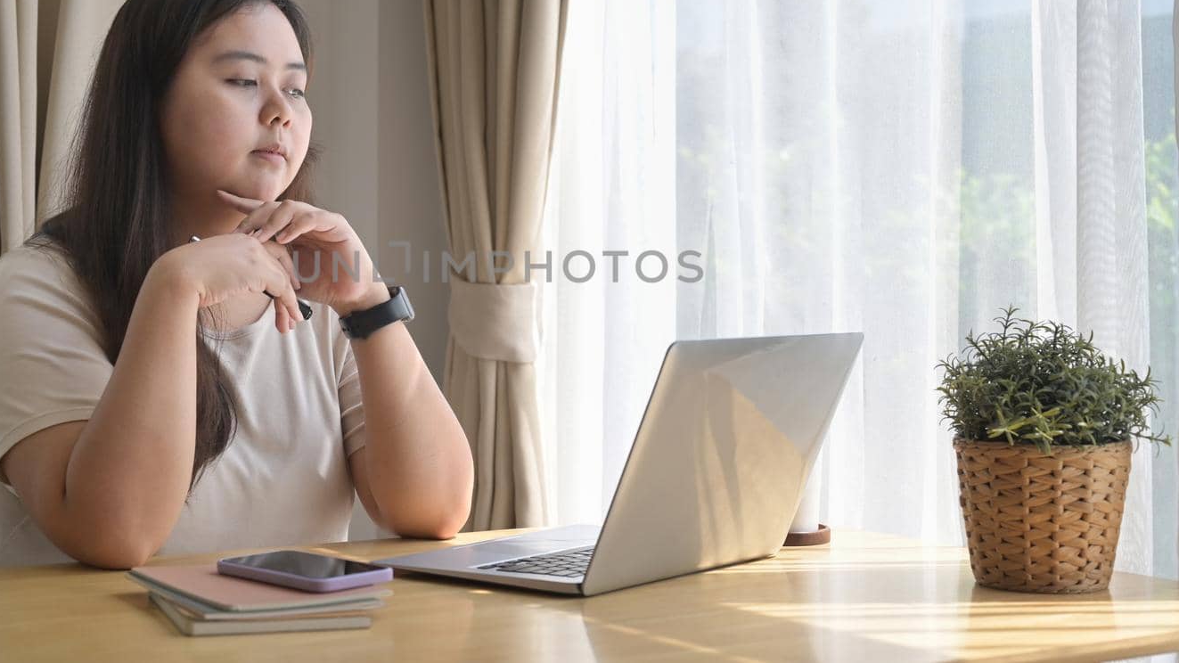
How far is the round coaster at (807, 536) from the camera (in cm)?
141.7
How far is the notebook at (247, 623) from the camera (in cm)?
98.9
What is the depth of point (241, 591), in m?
1.033
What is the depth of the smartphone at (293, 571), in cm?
108.3
